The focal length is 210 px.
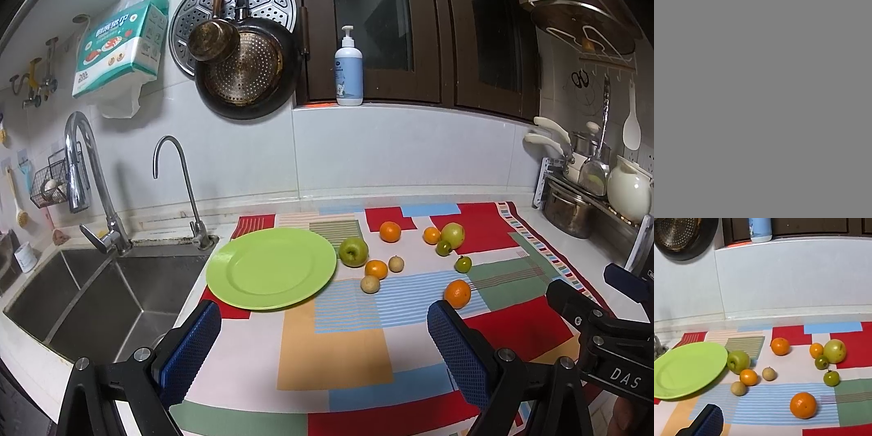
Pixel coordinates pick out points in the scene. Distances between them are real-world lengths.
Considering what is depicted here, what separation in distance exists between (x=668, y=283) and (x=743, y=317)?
10.83 inches

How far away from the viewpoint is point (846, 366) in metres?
0.396

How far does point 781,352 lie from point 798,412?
19.2 cm

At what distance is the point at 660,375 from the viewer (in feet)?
1.511

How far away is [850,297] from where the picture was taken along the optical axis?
535 mm

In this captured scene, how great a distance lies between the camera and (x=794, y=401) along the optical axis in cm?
29.1

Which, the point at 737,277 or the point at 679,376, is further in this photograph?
the point at 737,277

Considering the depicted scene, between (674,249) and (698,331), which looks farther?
(698,331)

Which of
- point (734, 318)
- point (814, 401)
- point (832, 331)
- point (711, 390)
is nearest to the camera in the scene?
point (814, 401)

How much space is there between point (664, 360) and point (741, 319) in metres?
0.247

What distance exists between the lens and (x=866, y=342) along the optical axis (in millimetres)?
458

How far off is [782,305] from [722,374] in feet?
0.851

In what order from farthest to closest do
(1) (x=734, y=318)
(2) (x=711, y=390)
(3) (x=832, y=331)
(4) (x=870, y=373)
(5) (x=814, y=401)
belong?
(1) (x=734, y=318), (3) (x=832, y=331), (2) (x=711, y=390), (4) (x=870, y=373), (5) (x=814, y=401)

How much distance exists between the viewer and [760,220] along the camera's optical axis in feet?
1.651

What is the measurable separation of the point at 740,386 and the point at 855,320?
14.43 inches

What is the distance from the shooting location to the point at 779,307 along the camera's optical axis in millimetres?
587

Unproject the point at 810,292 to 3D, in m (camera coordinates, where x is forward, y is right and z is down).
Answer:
(0.551, 0.127, -0.095)

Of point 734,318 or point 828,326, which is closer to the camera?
point 828,326

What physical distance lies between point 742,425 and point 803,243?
440mm

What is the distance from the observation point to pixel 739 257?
54.6 centimetres

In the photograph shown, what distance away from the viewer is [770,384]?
0.386 m

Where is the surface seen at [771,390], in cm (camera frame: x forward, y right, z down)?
(37.0, 1.4, 11.5)

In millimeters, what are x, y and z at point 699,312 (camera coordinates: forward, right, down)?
(639, -202, -48)
